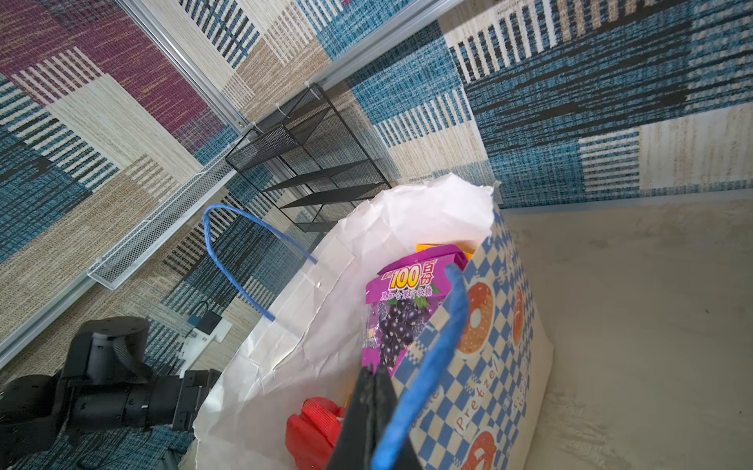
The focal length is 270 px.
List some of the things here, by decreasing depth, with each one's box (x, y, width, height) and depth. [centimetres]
purple candy package: [362, 245, 106, 131], 30.3 cm
checkered paper bag: [392, 209, 161, 261], 19.3 cm

